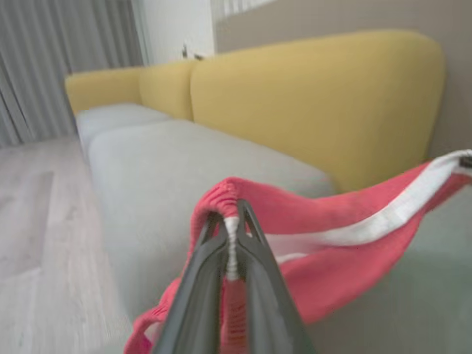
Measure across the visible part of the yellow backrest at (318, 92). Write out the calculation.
Physical size: about 41.0 cm
Edges: (311, 39), (330, 175)
Apparent size = sqrt((330 - 311)^2 + (175 - 39)^2) = 137 px
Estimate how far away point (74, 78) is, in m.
2.254
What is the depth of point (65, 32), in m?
2.541
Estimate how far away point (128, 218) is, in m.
0.499
